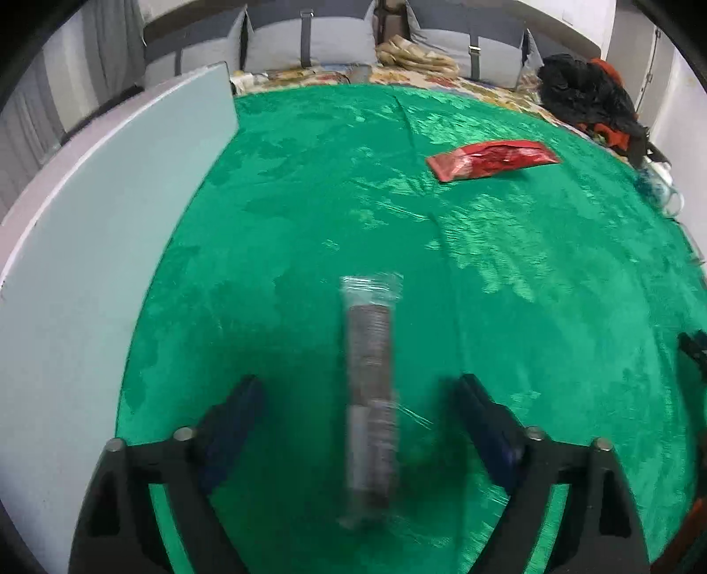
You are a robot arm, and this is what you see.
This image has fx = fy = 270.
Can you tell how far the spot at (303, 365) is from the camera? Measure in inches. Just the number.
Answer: 5.1
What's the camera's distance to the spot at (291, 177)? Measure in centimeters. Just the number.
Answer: 21.2
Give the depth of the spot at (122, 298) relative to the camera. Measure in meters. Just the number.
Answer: 0.121
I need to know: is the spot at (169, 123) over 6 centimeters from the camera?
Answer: yep
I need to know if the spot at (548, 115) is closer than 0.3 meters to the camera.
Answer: nope
